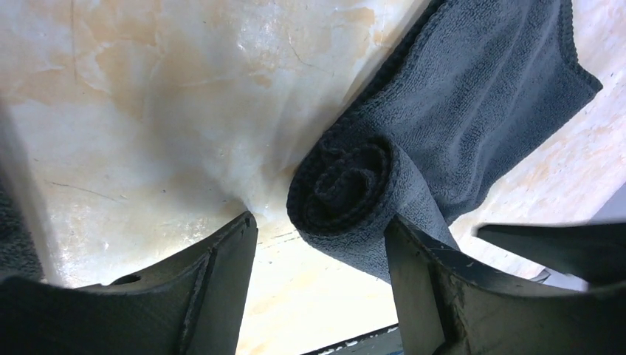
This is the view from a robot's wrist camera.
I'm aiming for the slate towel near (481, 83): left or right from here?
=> right
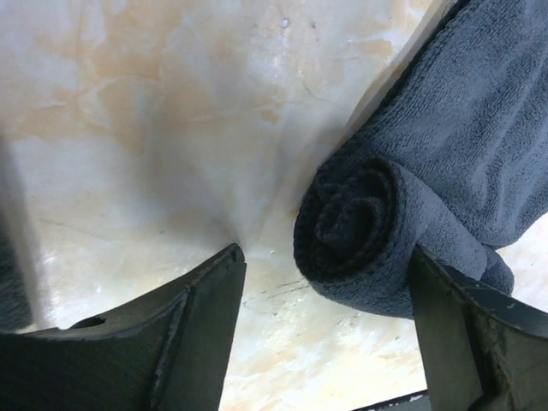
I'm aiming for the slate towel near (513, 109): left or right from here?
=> right
